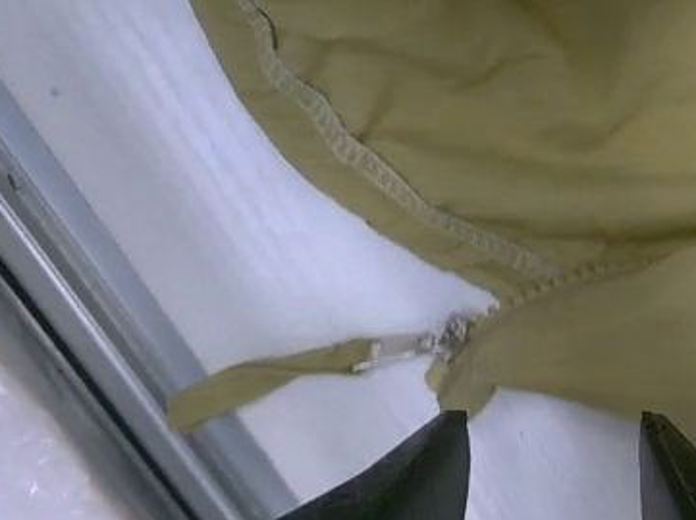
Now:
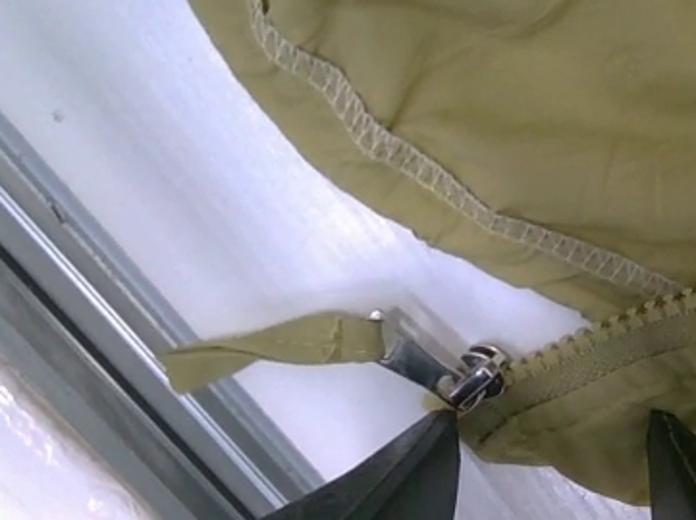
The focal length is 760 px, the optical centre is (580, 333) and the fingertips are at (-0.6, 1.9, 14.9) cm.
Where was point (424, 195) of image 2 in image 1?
[379, 194]
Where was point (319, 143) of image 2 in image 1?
[299, 148]
